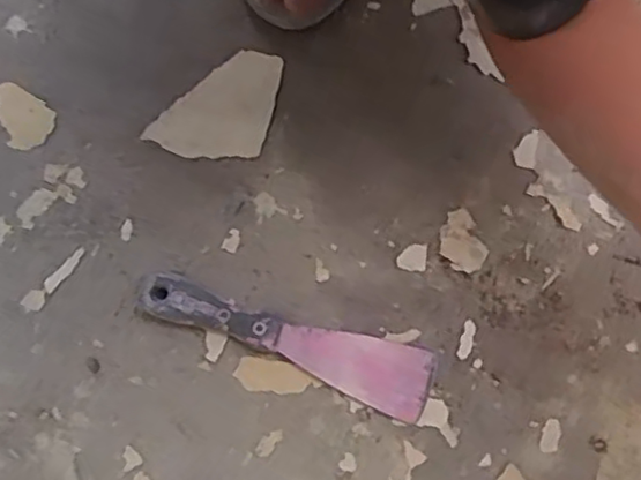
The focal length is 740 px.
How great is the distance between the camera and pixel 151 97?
549 millimetres

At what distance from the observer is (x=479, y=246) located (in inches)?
20.23

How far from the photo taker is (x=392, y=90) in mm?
544

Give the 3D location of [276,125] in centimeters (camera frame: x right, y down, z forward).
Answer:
(-3.2, -8.4, 54.1)

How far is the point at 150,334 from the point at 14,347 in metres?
0.09

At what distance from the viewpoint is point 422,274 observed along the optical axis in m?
0.51

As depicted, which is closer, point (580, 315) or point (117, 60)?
point (580, 315)

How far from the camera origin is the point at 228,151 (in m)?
0.54

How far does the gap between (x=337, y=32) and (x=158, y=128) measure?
15.0cm

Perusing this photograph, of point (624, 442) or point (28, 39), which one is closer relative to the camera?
point (624, 442)

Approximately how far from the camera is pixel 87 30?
56.6 cm

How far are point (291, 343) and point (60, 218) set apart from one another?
0.19m

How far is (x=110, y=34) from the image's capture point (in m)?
0.56

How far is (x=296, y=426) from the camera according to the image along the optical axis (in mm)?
499

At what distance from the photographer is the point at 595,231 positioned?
0.51m

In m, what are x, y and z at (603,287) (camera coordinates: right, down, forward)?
(0.197, 0.033, 0.506)

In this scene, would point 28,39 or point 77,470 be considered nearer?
point 77,470

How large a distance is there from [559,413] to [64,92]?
0.42 metres

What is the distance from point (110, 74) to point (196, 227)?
0.14 meters

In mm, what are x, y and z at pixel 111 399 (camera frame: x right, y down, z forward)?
(-141, 108, 508)

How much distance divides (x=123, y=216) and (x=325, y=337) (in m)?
0.17
